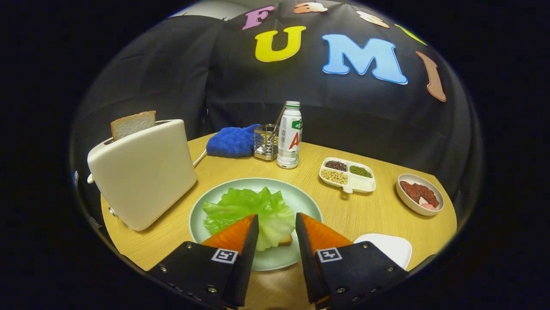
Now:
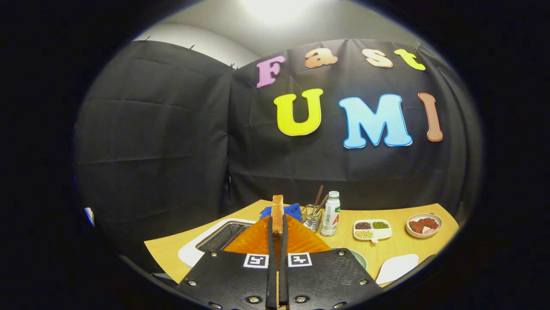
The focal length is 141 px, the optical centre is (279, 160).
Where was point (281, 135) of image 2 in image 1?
[257, 63]
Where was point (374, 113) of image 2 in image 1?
[362, 48]
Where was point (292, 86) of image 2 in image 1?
[276, 26]
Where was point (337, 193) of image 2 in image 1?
[295, 104]
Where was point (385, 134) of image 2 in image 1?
[373, 67]
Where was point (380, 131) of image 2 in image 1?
[367, 63]
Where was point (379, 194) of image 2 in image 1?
[363, 133]
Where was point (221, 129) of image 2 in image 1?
[202, 66]
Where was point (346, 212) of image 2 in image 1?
[318, 147]
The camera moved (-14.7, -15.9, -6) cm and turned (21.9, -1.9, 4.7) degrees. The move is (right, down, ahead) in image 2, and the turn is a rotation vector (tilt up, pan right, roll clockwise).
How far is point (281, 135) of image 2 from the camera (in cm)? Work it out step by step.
Match in image 1: (257, 63)
Lens distortion: too large to triangulate
Depth by eye ≈ 82.5 cm
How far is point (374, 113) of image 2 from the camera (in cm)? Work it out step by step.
Match in image 1: (362, 48)
Lens distortion: too large to triangulate
Depth by eye ≈ 53.8 cm
